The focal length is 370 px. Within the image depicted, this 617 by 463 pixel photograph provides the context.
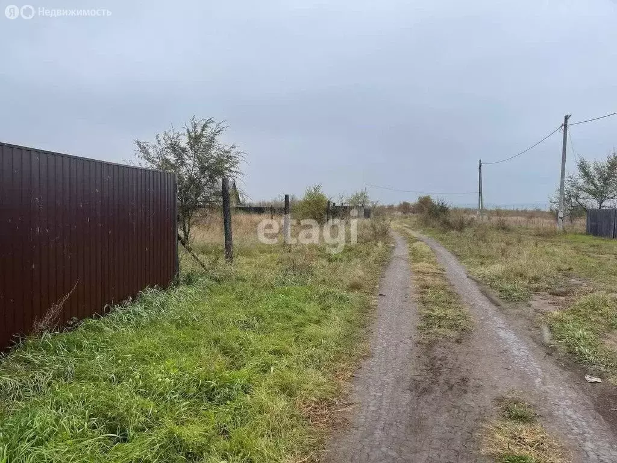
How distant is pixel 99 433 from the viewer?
2.56 m

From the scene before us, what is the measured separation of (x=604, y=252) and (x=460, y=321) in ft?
42.8

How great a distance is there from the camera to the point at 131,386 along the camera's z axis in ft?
10.3

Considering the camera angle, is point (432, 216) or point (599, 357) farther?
point (432, 216)

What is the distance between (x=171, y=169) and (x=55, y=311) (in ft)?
18.9

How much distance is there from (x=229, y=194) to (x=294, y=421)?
7363mm

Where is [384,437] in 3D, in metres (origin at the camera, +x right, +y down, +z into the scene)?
(0.59, 1.60, 2.90)

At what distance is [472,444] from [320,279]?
566 cm

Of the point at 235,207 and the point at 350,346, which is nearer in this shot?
the point at 350,346

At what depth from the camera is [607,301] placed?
22.1ft

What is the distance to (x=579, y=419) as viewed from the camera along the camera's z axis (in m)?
3.16

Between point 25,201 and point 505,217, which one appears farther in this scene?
point 505,217

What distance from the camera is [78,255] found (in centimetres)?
464

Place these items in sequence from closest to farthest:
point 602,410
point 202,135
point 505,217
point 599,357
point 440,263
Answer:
1. point 602,410
2. point 599,357
3. point 202,135
4. point 440,263
5. point 505,217

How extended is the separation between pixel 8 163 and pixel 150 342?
228 centimetres

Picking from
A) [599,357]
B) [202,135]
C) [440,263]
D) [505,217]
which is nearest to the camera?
[599,357]

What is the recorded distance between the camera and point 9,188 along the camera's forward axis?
369 centimetres

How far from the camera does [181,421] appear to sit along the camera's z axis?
9.25ft

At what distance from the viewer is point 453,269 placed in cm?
1091

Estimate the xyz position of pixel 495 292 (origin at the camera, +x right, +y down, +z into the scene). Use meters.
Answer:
(4.02, 1.30, 8.05)

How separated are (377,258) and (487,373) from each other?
27.1 ft

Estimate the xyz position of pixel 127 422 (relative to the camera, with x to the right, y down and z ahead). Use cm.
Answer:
(-130, 138, 270)

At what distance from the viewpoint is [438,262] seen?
11945 mm
